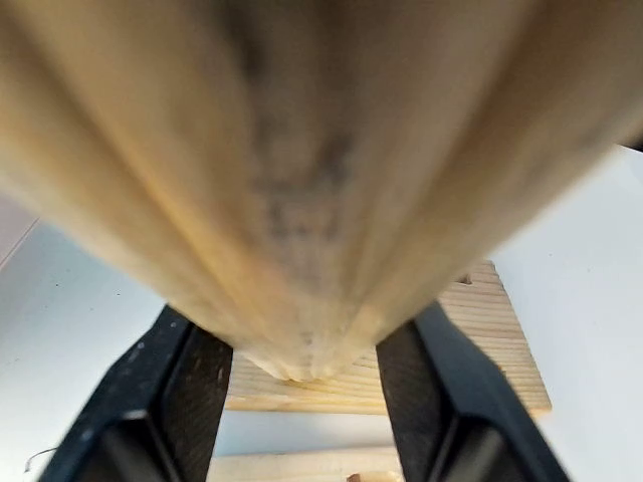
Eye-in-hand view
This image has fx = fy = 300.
- pixel (x=31, y=314) z distance from camera (centimetres): 21.0
- pixel (x=248, y=126) range from camera (centimetres): 4.0
- closest to lens, pixel (x=542, y=174) or pixel (x=258, y=340): pixel (x=542, y=174)
- camera-to-pixel (x=442, y=108) distance (centimetres): 3.9
- pixel (x=611, y=225) range from camera (centimetres): 40.2
